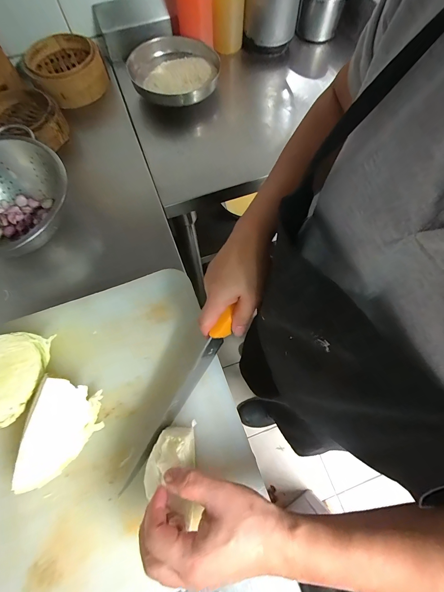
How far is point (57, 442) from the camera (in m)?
0.314
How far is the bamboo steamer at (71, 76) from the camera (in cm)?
61.2
